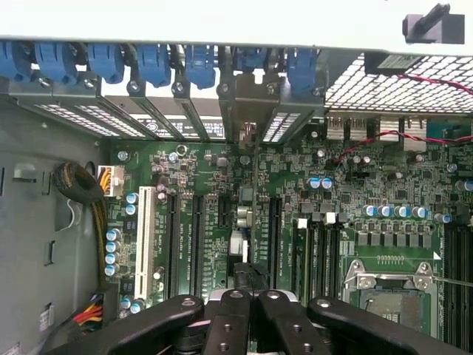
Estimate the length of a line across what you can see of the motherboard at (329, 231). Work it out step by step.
True span ~ 27.6 cm
Opposite edges: (108, 217), (449, 240)
Apparent span = sqrt((449 - 108)**2 + (240 - 217)**2) = 342 px
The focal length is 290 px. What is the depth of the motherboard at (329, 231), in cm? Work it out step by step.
Distance = focal length * true span / apparent span = 290 * 27.6 / 342 = 23.4 cm
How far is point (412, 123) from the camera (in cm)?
20.9
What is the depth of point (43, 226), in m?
0.170
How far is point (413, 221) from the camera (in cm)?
23.5
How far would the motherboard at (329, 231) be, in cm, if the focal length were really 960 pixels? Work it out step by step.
Distance = focal length * true span / apparent span = 960 * 27.6 / 342 = 77.5 cm
